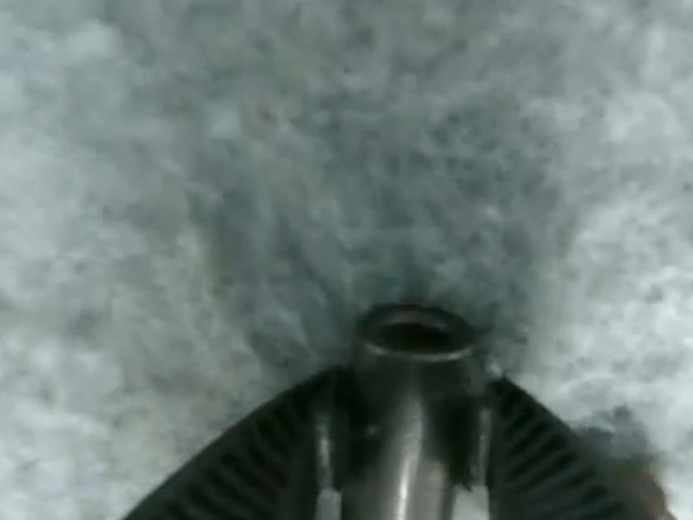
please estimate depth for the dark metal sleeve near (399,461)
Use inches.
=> Approx. 4 inches
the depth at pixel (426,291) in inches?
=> Approx. 4 inches
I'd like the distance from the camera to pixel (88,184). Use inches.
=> Approx. 4 inches
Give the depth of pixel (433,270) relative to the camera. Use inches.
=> Approx. 4 inches
